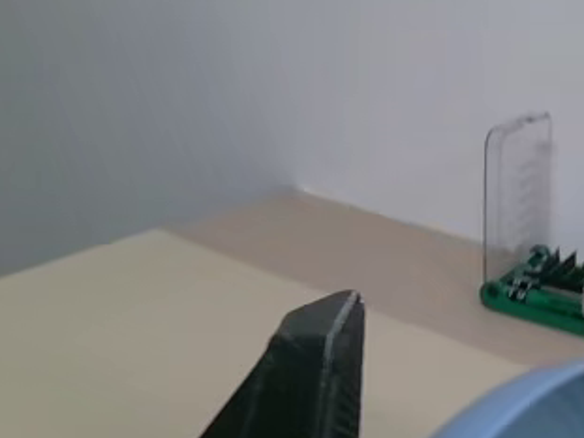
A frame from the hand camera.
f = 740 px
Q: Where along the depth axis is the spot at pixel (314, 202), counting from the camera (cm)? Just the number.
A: 88.5
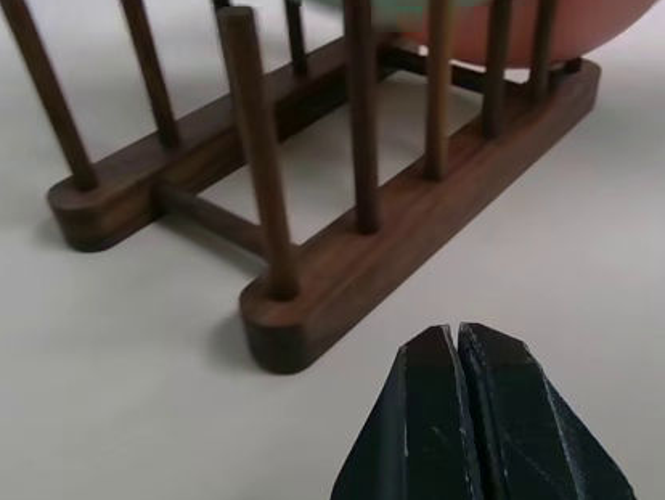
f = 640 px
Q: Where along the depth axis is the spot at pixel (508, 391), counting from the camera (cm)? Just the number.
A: 7.3
